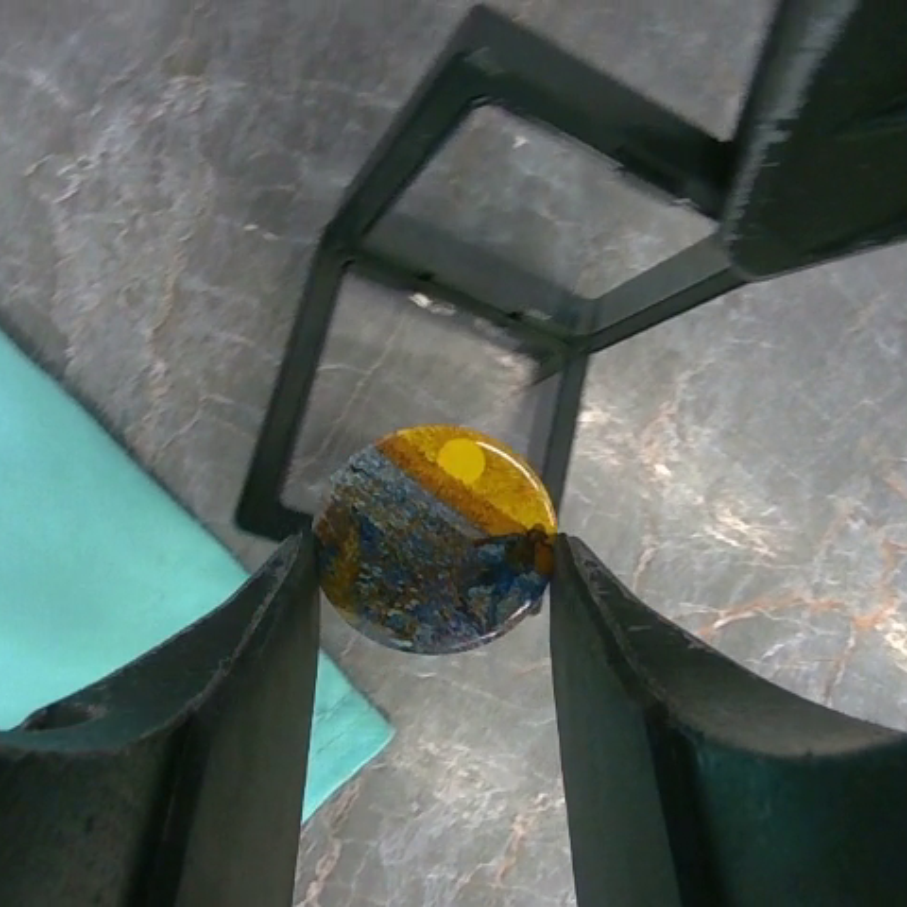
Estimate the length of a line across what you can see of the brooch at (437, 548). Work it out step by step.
True size ~ 4.2 cm
Endpoints: (422, 425), (451, 652)
Size in pixels = sqrt((451 - 422)**2 + (652 - 425)**2) = 229 px
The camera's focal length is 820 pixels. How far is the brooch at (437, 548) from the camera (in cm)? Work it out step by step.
Depth = focal length * true size / size in pixels = 820 * 4.2 / 229 = 15.0 cm
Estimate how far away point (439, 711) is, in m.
0.208
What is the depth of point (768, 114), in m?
0.104
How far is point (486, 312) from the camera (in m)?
0.199
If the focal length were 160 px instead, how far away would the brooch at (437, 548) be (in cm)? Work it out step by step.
Depth = focal length * true size / size in pixels = 160 * 4.2 / 229 = 2.9 cm
